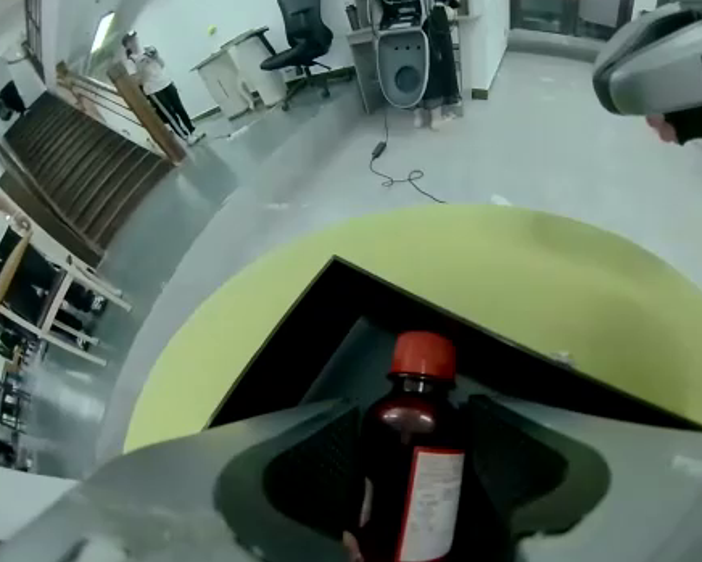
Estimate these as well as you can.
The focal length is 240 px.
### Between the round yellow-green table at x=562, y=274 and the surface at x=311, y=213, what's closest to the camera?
the round yellow-green table at x=562, y=274

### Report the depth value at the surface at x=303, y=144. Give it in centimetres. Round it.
152 centimetres

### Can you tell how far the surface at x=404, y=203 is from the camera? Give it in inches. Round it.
47 inches

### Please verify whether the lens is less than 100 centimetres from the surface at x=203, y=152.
no

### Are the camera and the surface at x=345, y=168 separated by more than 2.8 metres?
no

